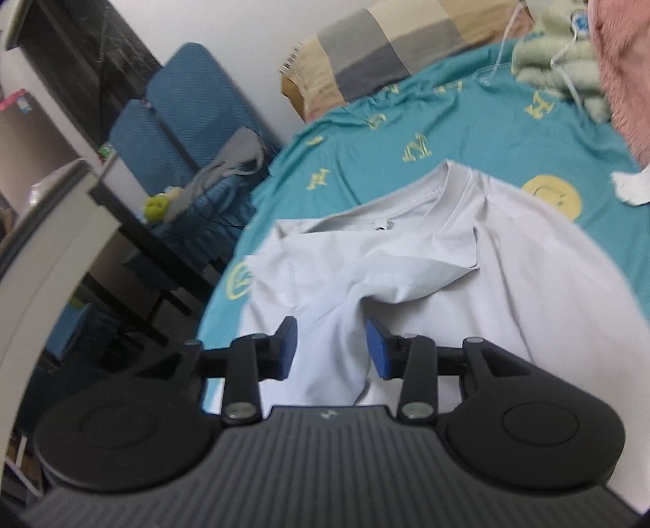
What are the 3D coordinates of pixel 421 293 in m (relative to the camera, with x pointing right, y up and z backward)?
(0.062, -0.028, -0.199)

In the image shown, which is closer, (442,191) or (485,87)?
(442,191)

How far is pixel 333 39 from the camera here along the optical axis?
2.290 ft

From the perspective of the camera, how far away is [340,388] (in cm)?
19.6

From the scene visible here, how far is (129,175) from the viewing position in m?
1.44

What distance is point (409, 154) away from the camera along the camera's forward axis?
39.6 centimetres

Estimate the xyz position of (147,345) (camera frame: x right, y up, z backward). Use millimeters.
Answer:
(-1044, -529, -1437)

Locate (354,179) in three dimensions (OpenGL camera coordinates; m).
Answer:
(0.035, 0.109, -0.439)

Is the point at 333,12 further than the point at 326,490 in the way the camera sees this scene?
Yes

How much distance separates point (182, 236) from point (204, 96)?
1.907 ft

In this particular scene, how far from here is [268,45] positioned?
0.90m

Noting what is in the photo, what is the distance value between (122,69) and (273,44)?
87.6cm

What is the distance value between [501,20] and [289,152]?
2.192ft

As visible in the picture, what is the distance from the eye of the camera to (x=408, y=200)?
1.011 feet

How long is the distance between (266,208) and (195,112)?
862mm

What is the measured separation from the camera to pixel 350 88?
0.67m

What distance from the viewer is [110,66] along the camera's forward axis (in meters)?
1.02

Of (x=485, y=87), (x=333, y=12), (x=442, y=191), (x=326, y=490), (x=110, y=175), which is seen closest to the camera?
(x=326, y=490)

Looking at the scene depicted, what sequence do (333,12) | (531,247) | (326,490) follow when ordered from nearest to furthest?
(326,490), (531,247), (333,12)

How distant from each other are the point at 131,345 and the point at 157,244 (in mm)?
1259

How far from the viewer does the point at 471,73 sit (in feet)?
1.56

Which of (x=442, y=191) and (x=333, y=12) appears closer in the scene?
(x=442, y=191)

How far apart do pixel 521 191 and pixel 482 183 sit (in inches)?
1.60
